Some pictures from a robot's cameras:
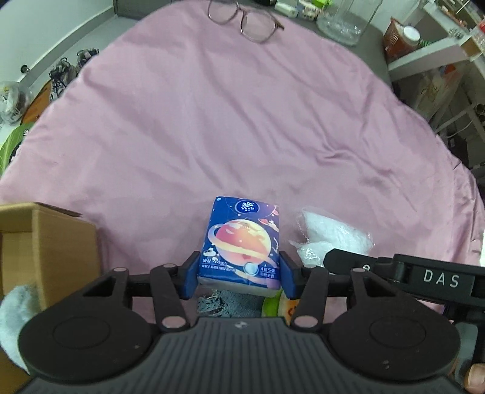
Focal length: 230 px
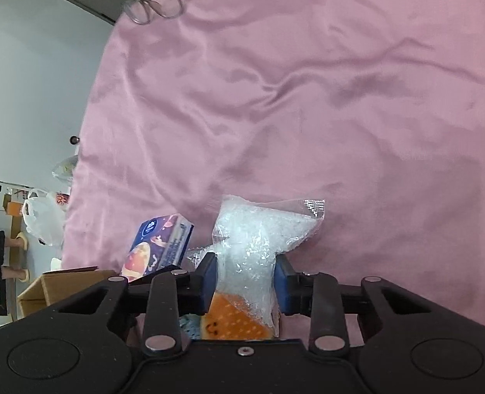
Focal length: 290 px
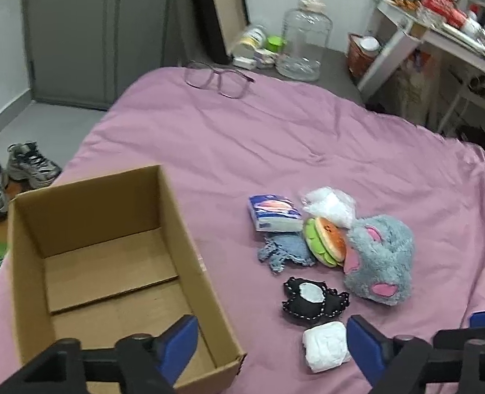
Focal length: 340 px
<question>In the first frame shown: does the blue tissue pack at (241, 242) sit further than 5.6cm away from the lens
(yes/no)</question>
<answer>yes</answer>
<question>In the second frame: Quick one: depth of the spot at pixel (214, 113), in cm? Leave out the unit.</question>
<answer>24.9</answer>
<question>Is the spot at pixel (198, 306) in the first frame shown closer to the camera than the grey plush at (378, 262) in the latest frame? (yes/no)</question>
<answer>yes</answer>
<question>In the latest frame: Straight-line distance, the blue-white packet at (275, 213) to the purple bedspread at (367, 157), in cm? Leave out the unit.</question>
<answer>26.9</answer>
